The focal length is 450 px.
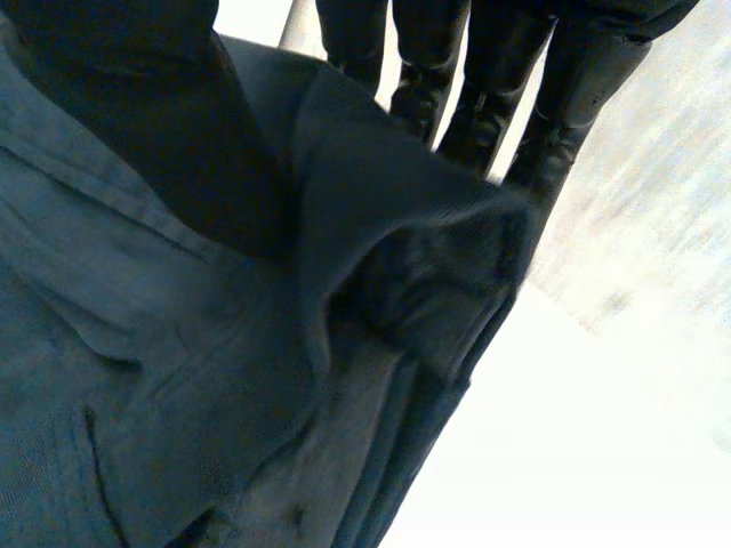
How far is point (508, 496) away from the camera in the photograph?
1.543 feet

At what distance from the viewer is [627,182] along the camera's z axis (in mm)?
560

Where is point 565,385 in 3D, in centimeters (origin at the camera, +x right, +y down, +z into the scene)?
(26.7, 15.0, 58.4)

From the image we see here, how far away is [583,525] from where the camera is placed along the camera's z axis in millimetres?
473

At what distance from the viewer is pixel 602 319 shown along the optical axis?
60.6cm

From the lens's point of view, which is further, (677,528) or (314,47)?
(314,47)

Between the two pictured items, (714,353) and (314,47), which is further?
(314,47)

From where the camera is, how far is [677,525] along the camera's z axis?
0.494 m

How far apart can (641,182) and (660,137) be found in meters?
0.054

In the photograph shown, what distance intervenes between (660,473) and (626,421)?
6.5cm

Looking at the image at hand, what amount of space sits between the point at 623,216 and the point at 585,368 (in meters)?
0.214

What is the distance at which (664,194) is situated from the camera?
1.762 ft

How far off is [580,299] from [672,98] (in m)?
0.267

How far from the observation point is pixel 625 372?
1.976 feet

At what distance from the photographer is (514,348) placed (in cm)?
59.2

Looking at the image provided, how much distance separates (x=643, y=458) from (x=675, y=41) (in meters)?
0.491

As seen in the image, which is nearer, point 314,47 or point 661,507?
point 661,507

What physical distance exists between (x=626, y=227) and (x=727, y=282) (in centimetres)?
12.1

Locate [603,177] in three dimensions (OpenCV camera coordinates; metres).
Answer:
(0.312, -0.120, 0.577)

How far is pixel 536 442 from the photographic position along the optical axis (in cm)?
50.4

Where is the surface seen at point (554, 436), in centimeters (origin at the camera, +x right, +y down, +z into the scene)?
(22.4, 19.4, 52.0)
